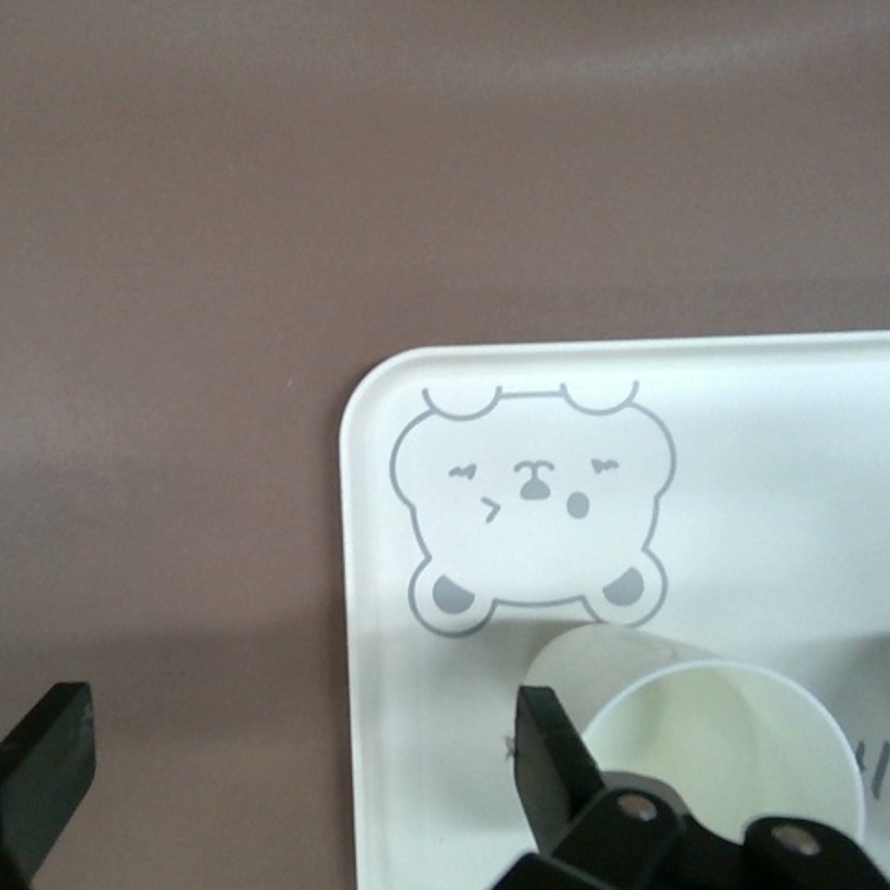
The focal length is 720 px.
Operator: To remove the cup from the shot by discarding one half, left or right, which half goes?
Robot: right
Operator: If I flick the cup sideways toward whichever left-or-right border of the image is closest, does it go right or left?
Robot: right
